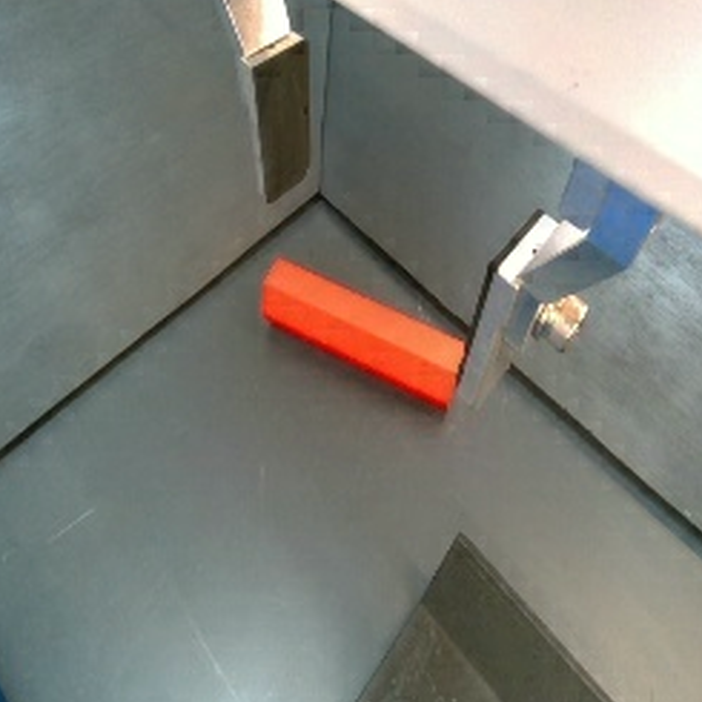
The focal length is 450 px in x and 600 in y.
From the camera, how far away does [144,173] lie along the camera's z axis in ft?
1.117

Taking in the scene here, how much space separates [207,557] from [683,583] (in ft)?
0.964

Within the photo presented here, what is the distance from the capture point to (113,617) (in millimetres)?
259

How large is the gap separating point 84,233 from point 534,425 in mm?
343

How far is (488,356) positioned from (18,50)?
0.347 metres

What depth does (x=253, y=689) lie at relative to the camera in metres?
0.244

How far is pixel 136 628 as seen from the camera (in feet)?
0.842

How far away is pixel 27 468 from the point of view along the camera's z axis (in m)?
0.301

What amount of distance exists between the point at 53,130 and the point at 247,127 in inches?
5.71

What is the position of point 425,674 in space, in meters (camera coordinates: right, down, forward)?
(0.041, 0.133, 0.244)

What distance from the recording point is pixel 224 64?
37.0 cm

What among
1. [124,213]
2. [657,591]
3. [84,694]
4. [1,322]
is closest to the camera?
[84,694]

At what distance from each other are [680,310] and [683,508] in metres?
0.095

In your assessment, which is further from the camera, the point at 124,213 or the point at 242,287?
the point at 242,287

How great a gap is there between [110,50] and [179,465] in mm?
233

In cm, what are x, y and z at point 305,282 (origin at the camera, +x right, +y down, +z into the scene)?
(-3.4, -3.9, 33.5)

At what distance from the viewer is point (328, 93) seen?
0.426 meters

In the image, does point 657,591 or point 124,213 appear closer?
point 657,591

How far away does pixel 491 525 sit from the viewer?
0.953 feet

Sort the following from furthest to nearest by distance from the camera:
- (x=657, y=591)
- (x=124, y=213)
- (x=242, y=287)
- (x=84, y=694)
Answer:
(x=242, y=287) → (x=124, y=213) → (x=657, y=591) → (x=84, y=694)

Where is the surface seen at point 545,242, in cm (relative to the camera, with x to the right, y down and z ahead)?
(4.6, -1.9, 10.7)

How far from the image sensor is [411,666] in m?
0.246
